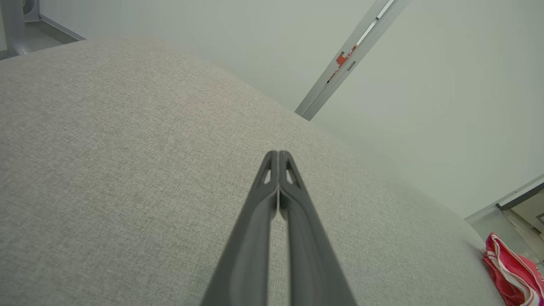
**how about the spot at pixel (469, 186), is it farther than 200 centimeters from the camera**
nope

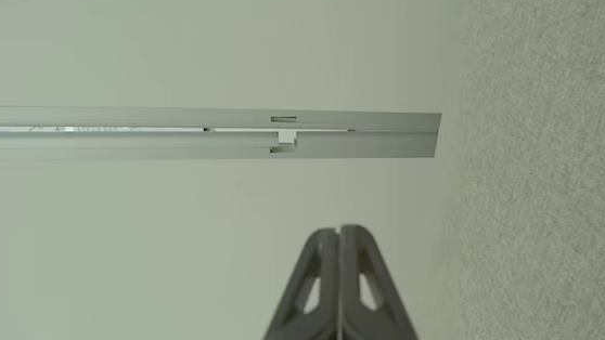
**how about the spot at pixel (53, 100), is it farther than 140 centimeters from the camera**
nope

